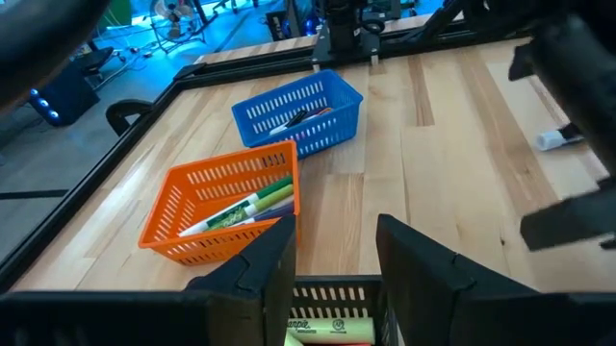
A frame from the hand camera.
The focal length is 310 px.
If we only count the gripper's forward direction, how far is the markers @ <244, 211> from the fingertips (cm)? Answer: about 19.9 cm
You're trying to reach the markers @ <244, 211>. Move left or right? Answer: left
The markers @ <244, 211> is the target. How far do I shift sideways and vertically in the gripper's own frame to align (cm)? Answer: left: 7.9 cm and down: 9.2 cm
